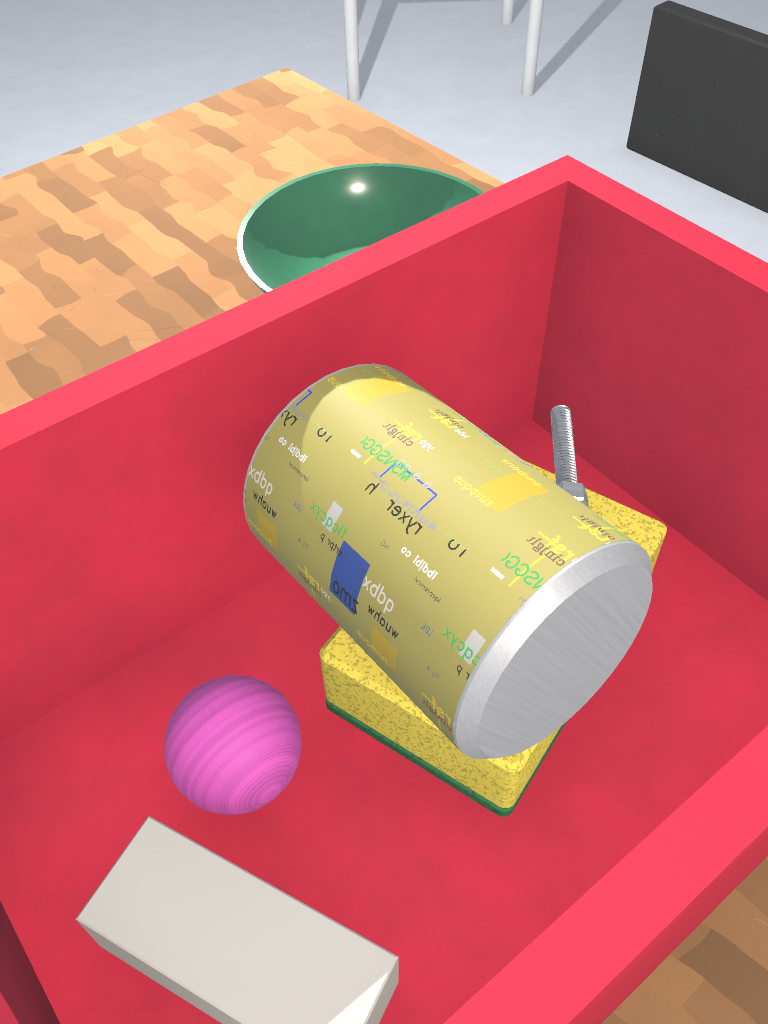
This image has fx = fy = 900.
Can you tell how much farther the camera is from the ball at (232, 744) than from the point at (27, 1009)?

Approximately 4.0 centimeters.

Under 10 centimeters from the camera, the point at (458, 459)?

No.

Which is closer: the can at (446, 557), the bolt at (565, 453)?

The can.

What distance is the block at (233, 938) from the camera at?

Approximately 24.3 centimeters.

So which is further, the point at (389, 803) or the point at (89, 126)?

The point at (89, 126).

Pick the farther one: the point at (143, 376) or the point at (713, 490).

The point at (713, 490).

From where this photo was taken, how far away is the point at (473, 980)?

Approximately 26.1 centimeters.

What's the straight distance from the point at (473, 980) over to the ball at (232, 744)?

Approximately 9.7 centimeters.

